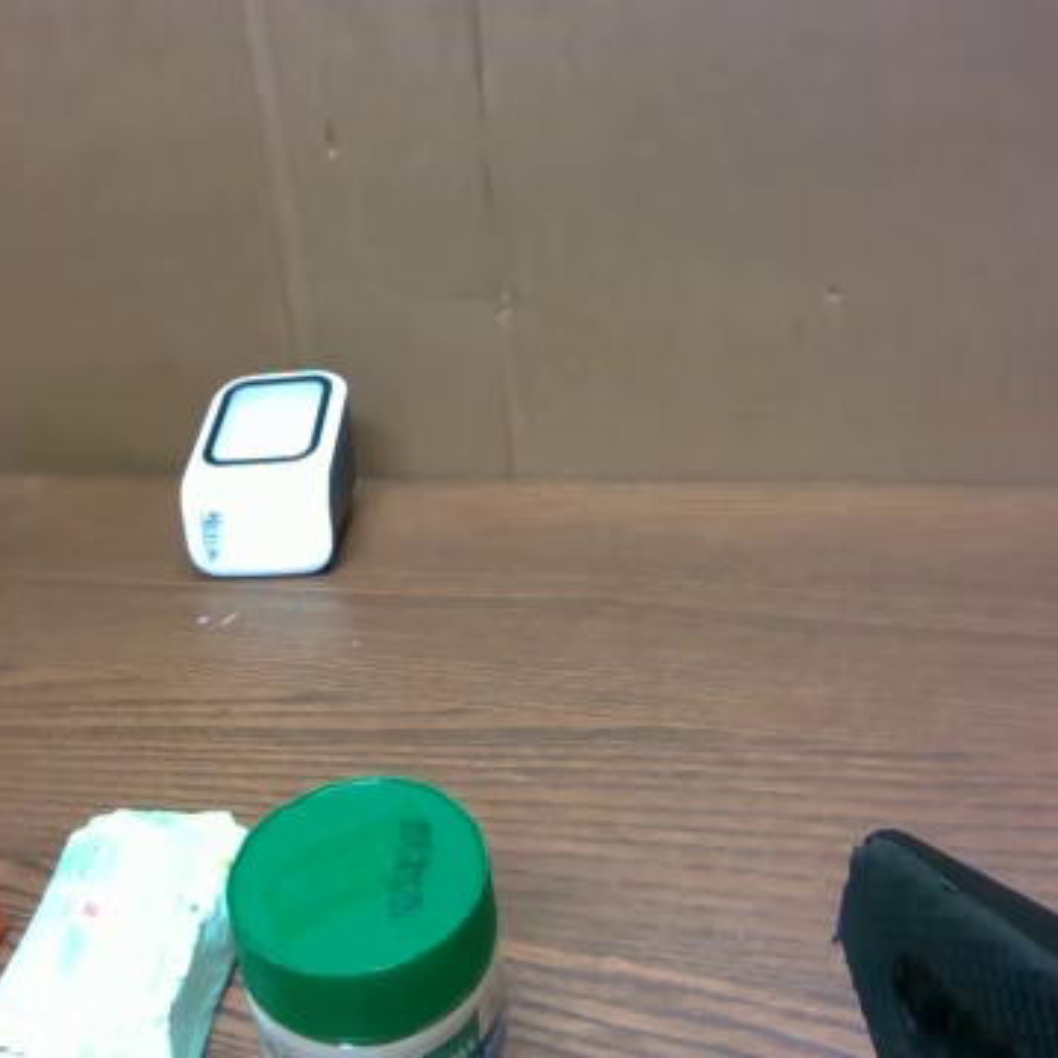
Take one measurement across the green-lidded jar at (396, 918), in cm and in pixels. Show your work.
Real size ≈ 6.2 cm
Edge pixels: (233, 918), (495, 918)
Apparent size = 495 - 233 = 262 px
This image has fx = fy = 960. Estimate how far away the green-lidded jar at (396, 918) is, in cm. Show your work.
Distance = focal length * real size / apparent size = 960 * 6.2 / 262 = 22.7 cm
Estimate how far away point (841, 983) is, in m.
0.280
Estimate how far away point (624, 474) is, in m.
0.628
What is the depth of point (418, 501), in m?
0.638
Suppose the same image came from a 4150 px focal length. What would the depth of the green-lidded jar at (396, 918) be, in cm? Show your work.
Distance = focal length * real size / apparent size = 4150 * 6.2 / 262 = 98.2 cm
